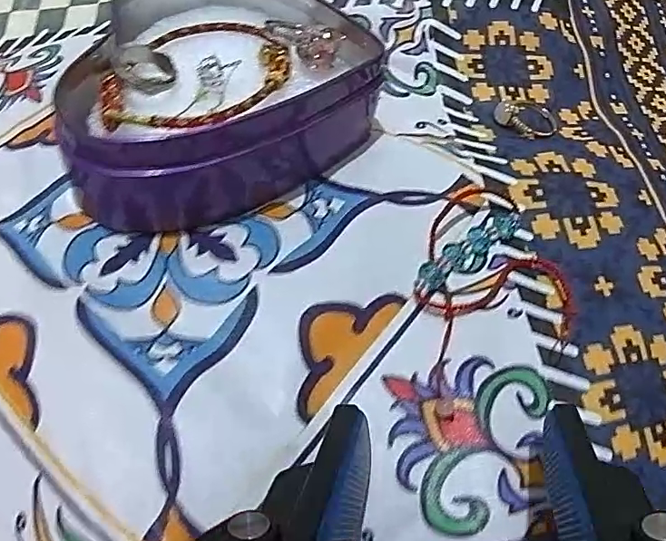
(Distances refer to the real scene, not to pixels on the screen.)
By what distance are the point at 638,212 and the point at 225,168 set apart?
13.6cm

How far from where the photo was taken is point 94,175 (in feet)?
0.448

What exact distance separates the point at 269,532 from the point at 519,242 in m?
0.116

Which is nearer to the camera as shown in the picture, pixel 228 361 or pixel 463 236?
pixel 228 361

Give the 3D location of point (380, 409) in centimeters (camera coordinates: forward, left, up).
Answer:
(13.0, -1.1, -3.3)

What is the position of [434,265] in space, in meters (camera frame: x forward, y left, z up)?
(0.153, -0.028, 0.002)

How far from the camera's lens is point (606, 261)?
0.158m

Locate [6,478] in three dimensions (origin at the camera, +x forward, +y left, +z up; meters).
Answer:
(0.109, 0.080, -0.047)

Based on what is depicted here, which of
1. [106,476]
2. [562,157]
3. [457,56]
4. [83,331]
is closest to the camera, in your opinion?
[106,476]

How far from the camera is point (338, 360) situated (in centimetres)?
13.6

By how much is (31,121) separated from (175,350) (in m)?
0.107

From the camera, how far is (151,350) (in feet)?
0.428

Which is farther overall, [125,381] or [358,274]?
[358,274]

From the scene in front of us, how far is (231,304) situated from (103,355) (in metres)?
0.036

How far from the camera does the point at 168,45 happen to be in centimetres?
16.9

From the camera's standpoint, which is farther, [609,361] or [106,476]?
[609,361]

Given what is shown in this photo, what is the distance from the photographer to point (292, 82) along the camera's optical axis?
164mm

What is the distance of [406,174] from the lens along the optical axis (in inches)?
6.71

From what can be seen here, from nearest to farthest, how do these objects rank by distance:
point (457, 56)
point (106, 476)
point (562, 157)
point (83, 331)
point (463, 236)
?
point (106, 476), point (83, 331), point (463, 236), point (562, 157), point (457, 56)

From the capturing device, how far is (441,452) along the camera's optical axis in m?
0.124

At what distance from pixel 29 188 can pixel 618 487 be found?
0.174 meters

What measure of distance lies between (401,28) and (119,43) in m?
0.109

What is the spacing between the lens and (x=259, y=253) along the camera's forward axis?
15.1cm
